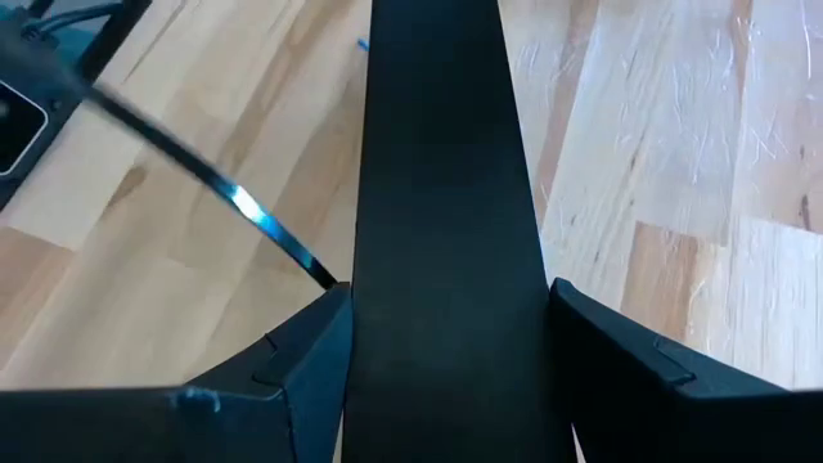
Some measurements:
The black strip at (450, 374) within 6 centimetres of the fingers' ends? Yep
